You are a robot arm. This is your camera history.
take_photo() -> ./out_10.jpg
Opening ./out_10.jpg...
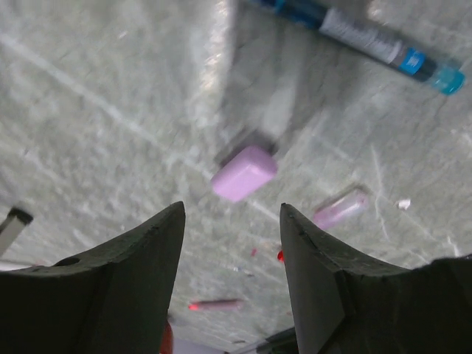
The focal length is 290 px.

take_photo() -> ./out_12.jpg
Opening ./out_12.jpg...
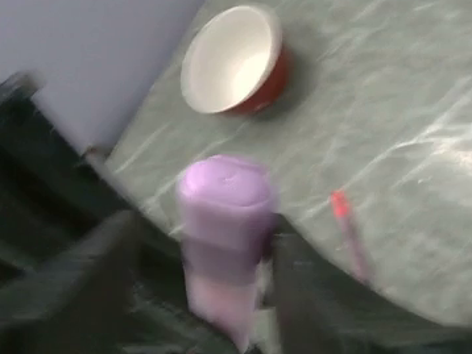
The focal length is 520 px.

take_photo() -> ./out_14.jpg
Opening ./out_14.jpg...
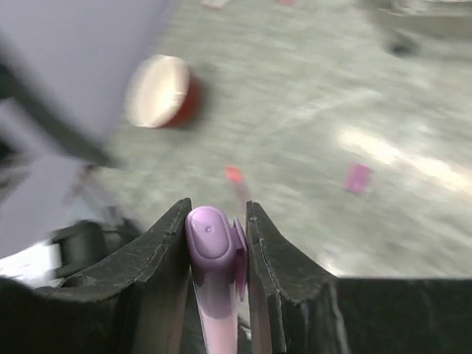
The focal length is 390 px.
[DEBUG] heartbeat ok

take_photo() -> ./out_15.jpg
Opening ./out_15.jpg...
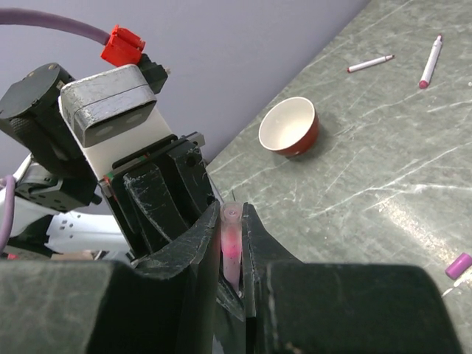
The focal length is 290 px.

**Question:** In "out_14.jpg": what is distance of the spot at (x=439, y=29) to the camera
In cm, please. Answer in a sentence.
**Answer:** It's roughly 35.0 centimeters from the lens.

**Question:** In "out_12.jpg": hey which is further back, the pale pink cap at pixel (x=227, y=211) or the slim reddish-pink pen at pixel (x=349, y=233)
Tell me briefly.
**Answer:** The slim reddish-pink pen.

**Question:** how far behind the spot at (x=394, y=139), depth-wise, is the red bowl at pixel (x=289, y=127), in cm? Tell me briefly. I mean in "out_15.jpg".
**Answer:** Estimated 11.7 centimeters.

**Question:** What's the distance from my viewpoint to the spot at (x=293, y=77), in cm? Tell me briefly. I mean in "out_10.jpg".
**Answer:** 13.0 centimeters, roughly.

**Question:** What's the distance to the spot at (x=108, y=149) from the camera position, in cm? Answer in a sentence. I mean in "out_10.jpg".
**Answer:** That's 19.6 centimeters.

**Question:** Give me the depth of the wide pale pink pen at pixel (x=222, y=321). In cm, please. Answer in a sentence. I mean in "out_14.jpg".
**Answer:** The camera is 14.5 centimeters from the wide pale pink pen at pixel (x=222, y=321).

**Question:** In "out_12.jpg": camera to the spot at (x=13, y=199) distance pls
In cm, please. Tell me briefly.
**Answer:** About 17.3 centimeters.

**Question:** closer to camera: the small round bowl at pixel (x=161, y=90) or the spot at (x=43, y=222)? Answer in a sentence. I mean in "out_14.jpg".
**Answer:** The small round bowl at pixel (x=161, y=90) is closer.

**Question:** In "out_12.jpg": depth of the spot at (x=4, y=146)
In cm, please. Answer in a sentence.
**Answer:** Its depth is about 17.4 centimeters.

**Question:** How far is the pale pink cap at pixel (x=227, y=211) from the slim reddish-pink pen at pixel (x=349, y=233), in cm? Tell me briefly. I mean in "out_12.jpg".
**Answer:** Estimated: 34.9 centimeters.

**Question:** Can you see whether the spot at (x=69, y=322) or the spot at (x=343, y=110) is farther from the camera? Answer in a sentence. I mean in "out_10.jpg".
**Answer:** I'd go with the spot at (x=343, y=110).

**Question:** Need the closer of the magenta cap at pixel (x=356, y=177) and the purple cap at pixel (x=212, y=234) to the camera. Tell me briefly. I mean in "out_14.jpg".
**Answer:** Looks like the purple cap.

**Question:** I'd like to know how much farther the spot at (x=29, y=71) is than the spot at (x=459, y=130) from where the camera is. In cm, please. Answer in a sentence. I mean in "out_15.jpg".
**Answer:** Depth difference is 11.1 centimeters.

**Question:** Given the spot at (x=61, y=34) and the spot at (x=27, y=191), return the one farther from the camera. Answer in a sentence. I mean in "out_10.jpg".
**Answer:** It's the spot at (x=27, y=191).

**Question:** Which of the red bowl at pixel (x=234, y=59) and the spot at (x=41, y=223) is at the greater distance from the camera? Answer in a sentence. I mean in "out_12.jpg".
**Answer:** The farther one is the red bowl at pixel (x=234, y=59).

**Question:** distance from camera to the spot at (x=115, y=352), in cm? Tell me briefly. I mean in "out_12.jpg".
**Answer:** Maybe 12.8 centimeters.

